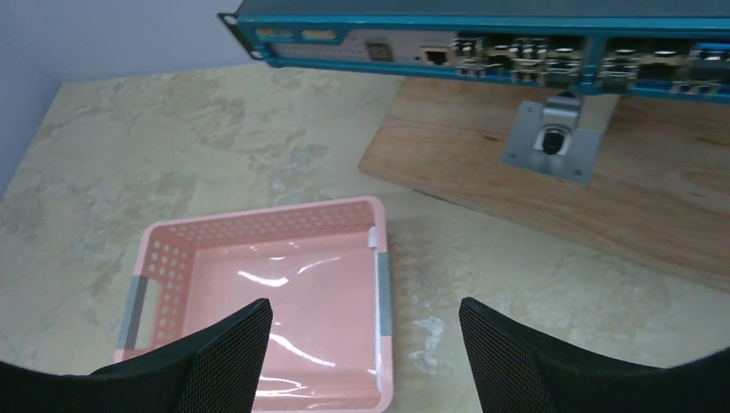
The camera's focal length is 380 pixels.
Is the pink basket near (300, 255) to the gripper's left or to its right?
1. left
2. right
1.
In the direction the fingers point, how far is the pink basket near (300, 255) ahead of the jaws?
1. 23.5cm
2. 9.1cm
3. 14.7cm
1.
